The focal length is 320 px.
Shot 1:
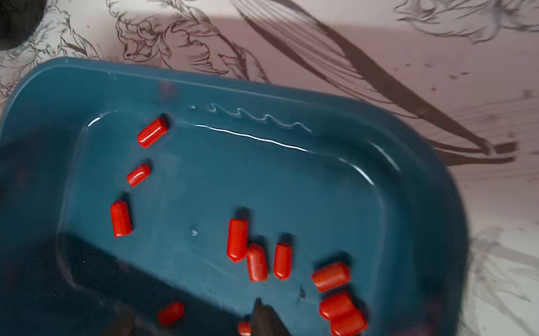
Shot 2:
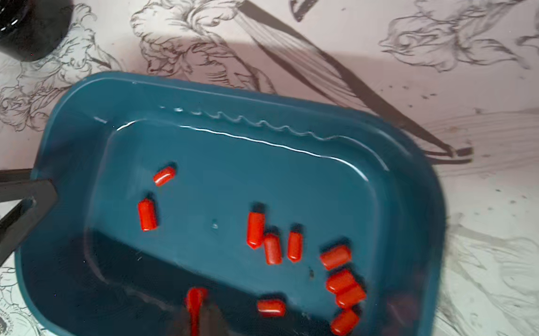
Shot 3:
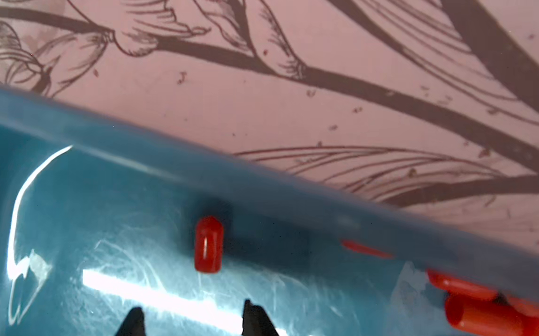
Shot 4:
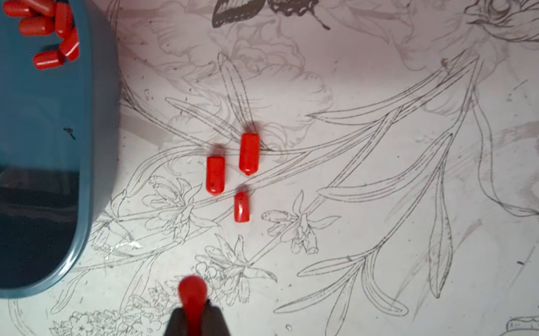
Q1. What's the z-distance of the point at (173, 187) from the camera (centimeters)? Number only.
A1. 20.0

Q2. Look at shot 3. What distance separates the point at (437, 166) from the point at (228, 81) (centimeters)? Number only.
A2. 7.4

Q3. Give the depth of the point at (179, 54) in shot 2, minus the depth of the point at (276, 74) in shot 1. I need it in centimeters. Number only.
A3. 5.4

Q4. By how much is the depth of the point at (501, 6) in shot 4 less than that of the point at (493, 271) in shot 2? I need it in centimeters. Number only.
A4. 3.4

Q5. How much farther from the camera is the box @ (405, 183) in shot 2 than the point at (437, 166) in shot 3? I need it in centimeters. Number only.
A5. 8.3

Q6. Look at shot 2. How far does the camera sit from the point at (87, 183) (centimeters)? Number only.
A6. 23.8

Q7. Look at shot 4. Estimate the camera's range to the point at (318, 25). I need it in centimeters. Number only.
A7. 18.8

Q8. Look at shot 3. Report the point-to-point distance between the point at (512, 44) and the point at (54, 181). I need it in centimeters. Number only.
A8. 15.8

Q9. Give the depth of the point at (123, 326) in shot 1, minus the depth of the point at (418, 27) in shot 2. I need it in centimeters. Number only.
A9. -16.7

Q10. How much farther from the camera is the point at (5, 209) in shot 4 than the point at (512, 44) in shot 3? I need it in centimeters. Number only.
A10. 6.9

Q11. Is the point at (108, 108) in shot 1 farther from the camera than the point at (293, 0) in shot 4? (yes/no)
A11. Yes

